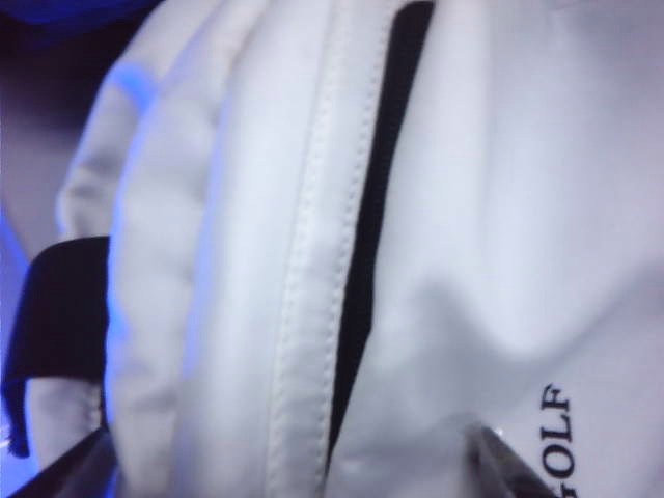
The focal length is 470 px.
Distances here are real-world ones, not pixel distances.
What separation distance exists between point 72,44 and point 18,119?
5.0 centimetres

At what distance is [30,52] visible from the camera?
202 mm

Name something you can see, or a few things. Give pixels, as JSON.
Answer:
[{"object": "black zipper slit", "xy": [372, 206]}]

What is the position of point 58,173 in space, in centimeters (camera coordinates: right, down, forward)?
(-10.9, -2.9, 18.4)

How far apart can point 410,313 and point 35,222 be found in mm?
144

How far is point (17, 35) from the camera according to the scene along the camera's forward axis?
0.202m

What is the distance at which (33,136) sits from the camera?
187 mm

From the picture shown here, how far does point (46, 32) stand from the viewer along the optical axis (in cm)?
21.0

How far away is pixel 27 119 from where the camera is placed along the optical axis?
7.41 inches

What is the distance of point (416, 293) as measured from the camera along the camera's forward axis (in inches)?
4.29

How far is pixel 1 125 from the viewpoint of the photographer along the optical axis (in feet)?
0.598

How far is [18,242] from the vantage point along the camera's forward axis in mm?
166

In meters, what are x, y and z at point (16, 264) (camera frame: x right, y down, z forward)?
(-0.111, 0.006, 0.163)
